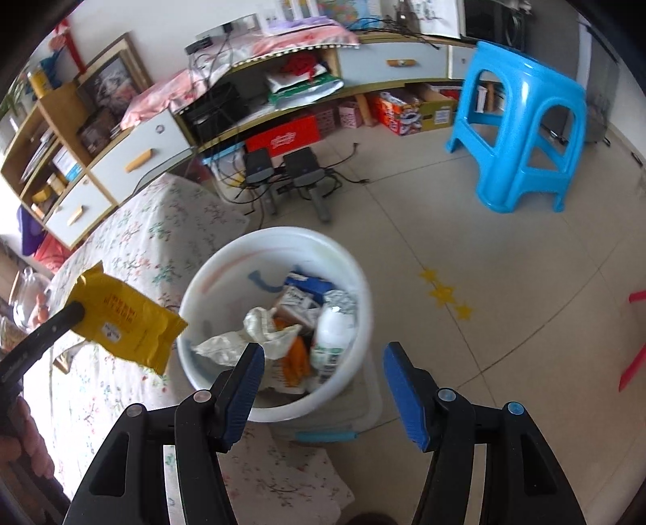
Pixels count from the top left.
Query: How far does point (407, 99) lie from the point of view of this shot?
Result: About 0.709 m from the camera.
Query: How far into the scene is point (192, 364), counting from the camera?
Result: It's 0.199 m away.
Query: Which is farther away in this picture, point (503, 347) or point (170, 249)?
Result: I'd go with point (503, 347).
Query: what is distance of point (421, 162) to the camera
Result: About 0.717 m from the camera.
